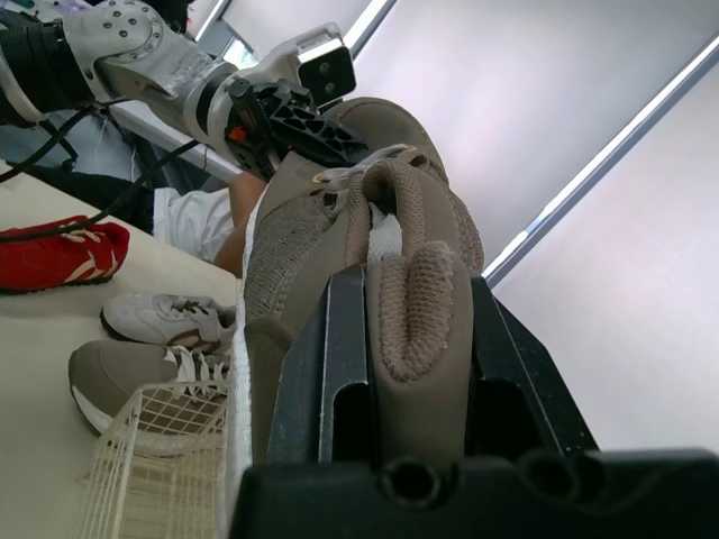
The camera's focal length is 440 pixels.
How far away from the viewer does the spot at (x=390, y=294) sit?
7.2cm.

Is the spot at (x=41, y=237) in front of the spot at (x=108, y=427), as seen from the camera?
No.

Guess how far the spot at (x=592, y=326) is from the lens.
87.7cm.

Which is nearest the camera out of the spot at (x=498, y=347) and the spot at (x=190, y=349)?
The spot at (x=498, y=347).

distance camera the spot at (x=692, y=380)
74.4cm.

